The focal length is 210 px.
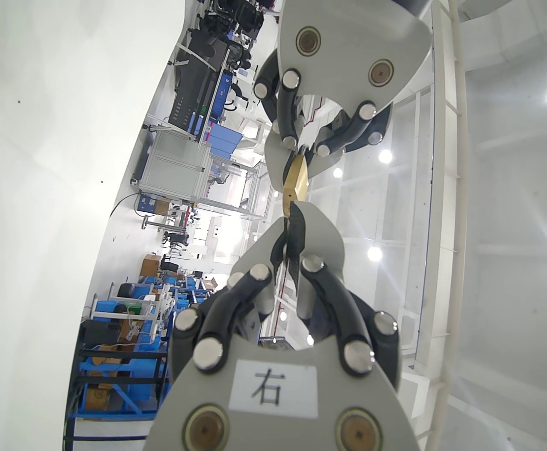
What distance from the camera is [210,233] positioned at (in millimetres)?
5900

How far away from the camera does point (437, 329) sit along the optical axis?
9.838 feet

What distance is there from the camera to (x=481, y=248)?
293.6 centimetres

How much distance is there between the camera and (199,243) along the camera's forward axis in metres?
5.80

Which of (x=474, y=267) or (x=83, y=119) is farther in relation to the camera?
(x=474, y=267)

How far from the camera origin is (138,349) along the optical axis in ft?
7.60

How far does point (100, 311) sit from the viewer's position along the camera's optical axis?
7.354ft

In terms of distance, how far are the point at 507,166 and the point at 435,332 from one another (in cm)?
259.5

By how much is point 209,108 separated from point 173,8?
2413 millimetres

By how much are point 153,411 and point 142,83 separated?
3352 millimetres

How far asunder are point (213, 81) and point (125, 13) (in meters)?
2.94

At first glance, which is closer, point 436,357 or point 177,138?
point 177,138

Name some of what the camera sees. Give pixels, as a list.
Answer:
- padlock [295, 182]

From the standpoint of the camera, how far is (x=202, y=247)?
5.80 m

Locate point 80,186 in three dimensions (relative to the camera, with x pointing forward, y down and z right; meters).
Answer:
(0.228, -0.034, -0.241)

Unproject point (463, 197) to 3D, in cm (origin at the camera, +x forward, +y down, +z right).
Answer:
(307.4, -25.9, 280.4)

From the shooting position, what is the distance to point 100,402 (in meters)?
1.95

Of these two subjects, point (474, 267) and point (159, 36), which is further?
point (474, 267)
